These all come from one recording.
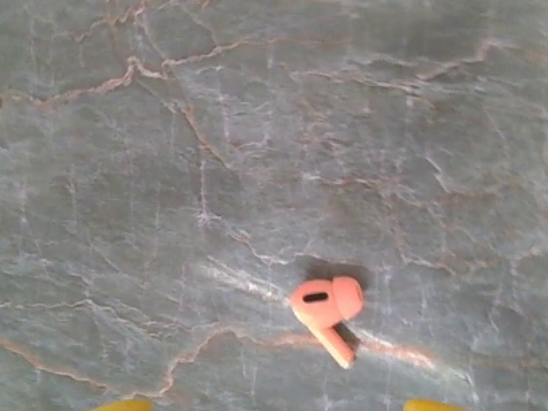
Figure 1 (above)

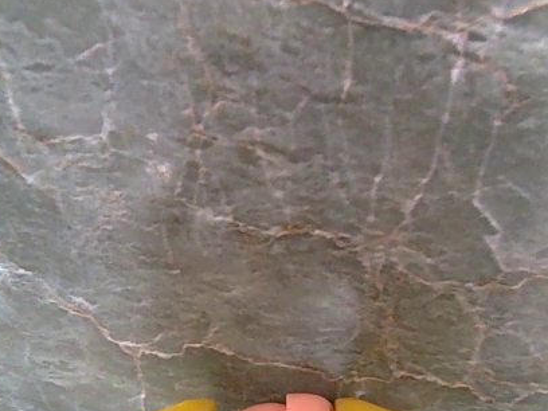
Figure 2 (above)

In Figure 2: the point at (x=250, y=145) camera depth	0.07 m.
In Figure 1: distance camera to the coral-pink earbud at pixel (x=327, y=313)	0.16 m.
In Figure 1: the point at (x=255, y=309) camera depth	0.18 m.
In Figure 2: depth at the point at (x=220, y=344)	0.09 m.
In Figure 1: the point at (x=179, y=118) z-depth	0.17 m.
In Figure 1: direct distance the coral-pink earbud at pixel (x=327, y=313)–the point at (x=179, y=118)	0.08 m.
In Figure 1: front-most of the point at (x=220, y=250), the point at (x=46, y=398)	The point at (x=220, y=250).
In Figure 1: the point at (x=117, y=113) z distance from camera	0.18 m.
